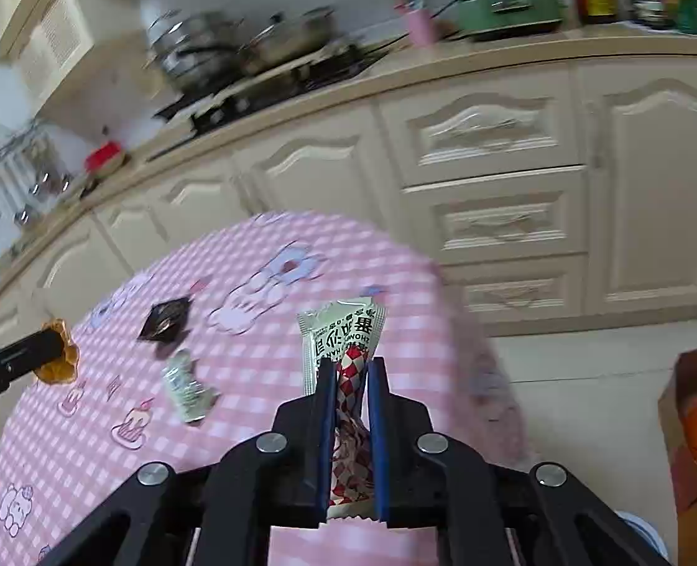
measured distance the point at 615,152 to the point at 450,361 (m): 0.676
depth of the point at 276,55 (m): 0.867
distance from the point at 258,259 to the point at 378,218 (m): 0.532
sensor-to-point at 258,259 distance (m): 0.416
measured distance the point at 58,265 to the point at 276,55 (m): 1.075
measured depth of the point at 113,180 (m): 1.290
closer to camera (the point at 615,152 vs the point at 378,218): point at 615,152
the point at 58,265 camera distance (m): 1.134
